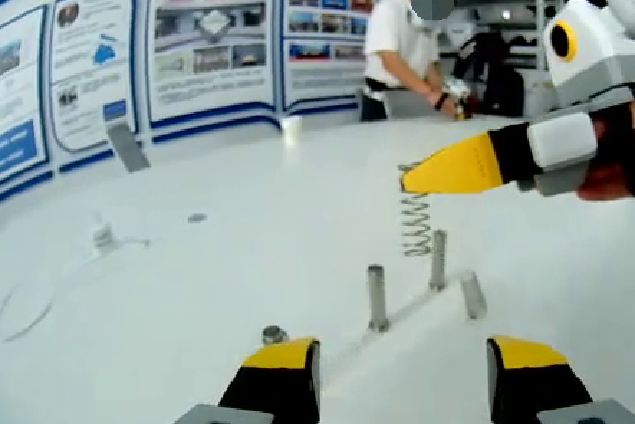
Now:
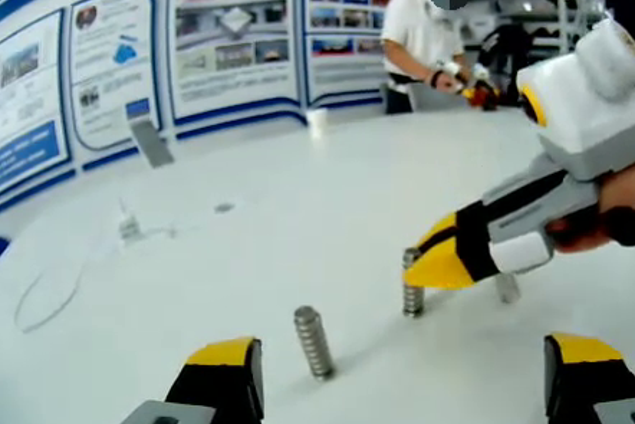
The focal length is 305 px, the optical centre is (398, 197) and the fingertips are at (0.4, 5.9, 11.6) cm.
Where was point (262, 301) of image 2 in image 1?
[232, 315]
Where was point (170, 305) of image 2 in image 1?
[145, 318]
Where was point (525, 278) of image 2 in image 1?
[491, 292]
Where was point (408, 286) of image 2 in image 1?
[373, 302]
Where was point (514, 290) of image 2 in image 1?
[481, 305]
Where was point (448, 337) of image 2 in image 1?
[416, 353]
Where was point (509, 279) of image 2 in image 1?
[476, 293]
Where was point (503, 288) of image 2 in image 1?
[470, 303]
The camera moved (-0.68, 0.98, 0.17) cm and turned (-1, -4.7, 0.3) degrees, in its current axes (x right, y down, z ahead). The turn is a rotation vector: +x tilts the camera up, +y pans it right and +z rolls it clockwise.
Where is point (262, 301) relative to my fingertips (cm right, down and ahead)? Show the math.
In image 1: (232, 315)
Lens distortion: too large to triangulate
Depth by eye ≈ 24.1 cm
Right of the camera ≈ -12.1 cm
Down from the camera ≈ 9.2 cm
From the fingertips = (right, down, depth) − fingertips = (-12.1, 9.2, 24.1) − (0.4, 5.9, 11.6) = (-12.5, 3.3, 12.5) cm
If I closed now, would that point be between the fingertips? no
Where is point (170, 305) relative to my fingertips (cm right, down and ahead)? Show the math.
In image 1: (145, 318)
Lens distortion: too large to triangulate
Depth by eye ≈ 22.1 cm
Right of the camera ≈ -22.1 cm
Down from the camera ≈ 10.5 cm
From the fingertips = (right, down, depth) − fingertips = (-22.1, 10.5, 22.1) − (0.4, 5.9, 11.6) = (-22.5, 4.6, 10.5) cm
If I closed now, would that point be between the fingertips? no
